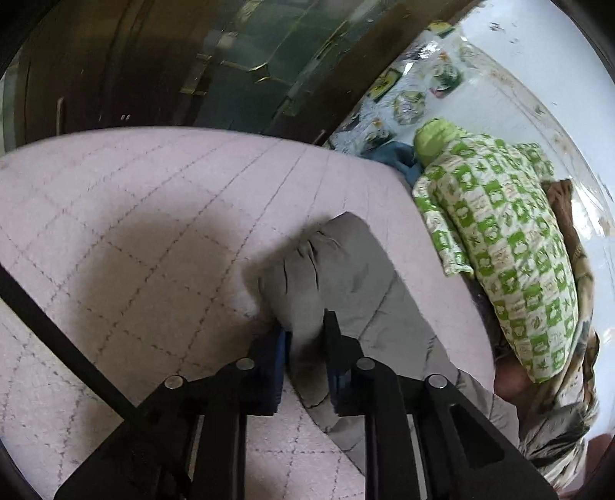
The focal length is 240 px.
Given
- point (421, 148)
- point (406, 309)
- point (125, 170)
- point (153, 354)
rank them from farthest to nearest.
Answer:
point (421, 148), point (406, 309), point (125, 170), point (153, 354)

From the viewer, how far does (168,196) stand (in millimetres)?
130

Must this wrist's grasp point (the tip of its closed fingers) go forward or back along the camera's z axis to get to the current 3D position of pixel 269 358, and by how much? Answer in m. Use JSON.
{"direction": "back", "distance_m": 0.047}

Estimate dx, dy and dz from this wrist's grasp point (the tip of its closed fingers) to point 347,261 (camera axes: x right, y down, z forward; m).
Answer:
(0.028, -0.032, 0.031)

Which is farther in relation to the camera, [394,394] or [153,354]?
[153,354]

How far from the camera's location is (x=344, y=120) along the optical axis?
0.61 meters

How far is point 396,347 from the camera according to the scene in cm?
15.5

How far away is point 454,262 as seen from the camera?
13.45 inches

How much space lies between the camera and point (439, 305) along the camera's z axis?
0.914 feet

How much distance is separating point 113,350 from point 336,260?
0.14m

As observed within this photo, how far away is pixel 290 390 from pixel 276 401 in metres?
0.05

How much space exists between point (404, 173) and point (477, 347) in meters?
0.39

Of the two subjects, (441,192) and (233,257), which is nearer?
(233,257)

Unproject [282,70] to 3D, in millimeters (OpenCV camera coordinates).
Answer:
(-60, -474, 465)

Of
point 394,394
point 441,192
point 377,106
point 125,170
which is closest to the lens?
point 394,394

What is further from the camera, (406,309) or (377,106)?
(377,106)

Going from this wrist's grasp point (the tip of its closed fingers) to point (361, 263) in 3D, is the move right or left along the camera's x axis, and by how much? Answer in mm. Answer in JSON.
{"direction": "right", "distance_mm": 40}

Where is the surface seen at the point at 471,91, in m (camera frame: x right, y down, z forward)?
(0.545, -0.548, 0.492)

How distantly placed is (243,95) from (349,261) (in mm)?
552

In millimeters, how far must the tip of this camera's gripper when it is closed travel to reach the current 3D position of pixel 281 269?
31

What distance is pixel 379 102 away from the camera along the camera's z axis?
1.683 feet

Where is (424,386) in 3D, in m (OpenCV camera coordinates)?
(0.040, 0.044, 0.065)

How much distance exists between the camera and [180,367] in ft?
0.29

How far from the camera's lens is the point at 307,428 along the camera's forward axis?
4.14 inches

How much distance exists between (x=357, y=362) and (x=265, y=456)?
71 mm

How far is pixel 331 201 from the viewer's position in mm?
246

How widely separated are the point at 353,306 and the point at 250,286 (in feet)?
0.22
